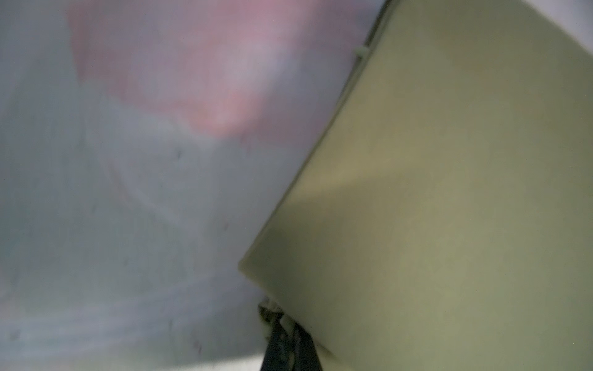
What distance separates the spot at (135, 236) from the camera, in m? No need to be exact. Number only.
0.09
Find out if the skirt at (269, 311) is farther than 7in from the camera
no
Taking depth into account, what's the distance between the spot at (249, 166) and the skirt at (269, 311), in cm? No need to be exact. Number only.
6
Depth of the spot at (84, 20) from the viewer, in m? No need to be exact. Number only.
0.09
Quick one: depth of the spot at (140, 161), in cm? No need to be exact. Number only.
9
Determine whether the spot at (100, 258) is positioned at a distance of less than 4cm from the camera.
no
